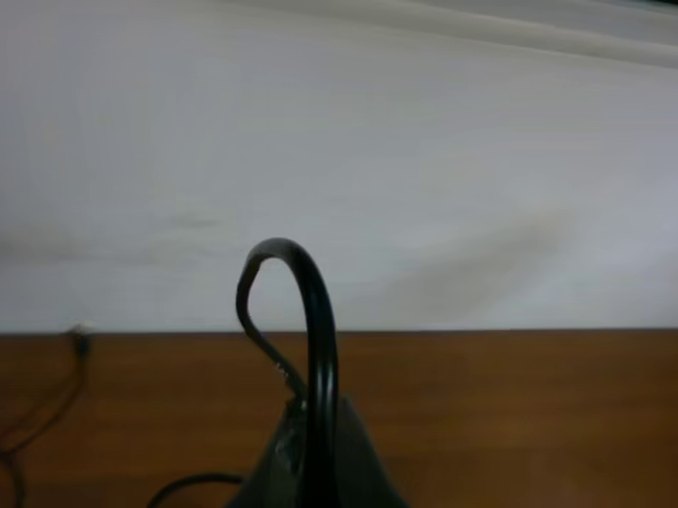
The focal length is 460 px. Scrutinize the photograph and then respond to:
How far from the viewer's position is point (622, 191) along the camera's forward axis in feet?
1.48

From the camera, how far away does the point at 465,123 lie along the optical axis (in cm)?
36.7

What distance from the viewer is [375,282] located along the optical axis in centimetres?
50.5

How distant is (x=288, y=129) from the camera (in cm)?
34.8

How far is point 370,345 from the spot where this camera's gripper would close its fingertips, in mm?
469

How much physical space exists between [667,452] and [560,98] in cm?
44.8

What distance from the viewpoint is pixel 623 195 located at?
456mm

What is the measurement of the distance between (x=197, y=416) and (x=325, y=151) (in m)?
0.29

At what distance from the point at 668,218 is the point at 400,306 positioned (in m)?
0.30

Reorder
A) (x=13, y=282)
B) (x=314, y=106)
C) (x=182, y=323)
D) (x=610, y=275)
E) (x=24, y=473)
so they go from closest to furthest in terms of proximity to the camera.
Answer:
1. (x=314, y=106)
2. (x=24, y=473)
3. (x=13, y=282)
4. (x=182, y=323)
5. (x=610, y=275)

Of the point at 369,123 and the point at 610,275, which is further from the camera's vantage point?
the point at 610,275

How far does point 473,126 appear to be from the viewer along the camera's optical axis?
371 millimetres

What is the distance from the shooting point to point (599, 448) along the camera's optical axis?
1.718 ft

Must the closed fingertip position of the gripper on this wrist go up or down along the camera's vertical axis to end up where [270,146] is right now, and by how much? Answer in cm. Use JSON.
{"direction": "up", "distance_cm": 11.8}

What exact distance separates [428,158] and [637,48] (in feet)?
0.56

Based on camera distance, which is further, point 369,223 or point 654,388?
point 654,388

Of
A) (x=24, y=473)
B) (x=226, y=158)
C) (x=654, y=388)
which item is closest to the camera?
(x=226, y=158)

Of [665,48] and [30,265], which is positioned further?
[30,265]

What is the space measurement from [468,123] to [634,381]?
1.494ft

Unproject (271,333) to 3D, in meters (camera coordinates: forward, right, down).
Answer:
(0.541, -0.080, 0.094)

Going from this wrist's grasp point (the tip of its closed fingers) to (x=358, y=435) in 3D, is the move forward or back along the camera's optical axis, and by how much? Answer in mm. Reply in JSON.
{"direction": "back", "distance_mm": 20}

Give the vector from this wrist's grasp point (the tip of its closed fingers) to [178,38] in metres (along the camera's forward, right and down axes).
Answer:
(0.193, -0.099, -0.171)

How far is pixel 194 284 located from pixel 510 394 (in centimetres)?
38.7

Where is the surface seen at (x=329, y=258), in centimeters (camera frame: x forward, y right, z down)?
(46.4, -1.0, 0.5)

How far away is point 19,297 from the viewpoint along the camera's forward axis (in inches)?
17.38

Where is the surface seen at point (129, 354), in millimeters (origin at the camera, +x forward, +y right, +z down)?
(485, -225, 108)

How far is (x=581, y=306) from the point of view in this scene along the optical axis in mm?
604
